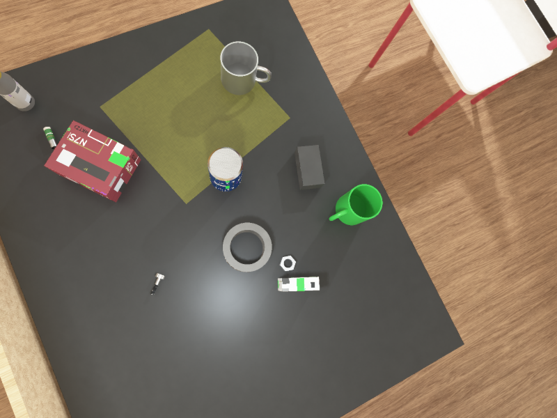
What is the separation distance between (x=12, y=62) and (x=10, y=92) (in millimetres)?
1075

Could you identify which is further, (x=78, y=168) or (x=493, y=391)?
(x=493, y=391)

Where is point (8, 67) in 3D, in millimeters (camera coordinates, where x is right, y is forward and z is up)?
(-1141, 1617, 599)

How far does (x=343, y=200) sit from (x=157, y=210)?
42.6 cm

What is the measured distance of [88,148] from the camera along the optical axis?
80.5cm

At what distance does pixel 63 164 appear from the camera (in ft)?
2.599

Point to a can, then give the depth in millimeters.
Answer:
(225, 168), 797 millimeters

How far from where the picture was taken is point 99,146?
80.8cm

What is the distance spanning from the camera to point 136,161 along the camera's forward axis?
0.866 metres

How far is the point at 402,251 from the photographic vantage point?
932 millimetres

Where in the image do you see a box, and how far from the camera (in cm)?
(298, 284), 81.7 cm

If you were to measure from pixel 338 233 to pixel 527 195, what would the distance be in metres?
1.394

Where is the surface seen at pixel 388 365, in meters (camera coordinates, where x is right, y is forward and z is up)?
(0.254, 0.880, -0.360)

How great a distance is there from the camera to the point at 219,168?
0.795 meters

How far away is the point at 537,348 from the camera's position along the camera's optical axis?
170.5 cm

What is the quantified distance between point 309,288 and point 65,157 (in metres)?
0.580

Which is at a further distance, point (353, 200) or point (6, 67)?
point (6, 67)

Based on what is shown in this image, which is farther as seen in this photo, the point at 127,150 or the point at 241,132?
the point at 241,132

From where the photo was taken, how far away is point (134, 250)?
2.794ft

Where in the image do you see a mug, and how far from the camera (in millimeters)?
[240,65], 956 millimeters
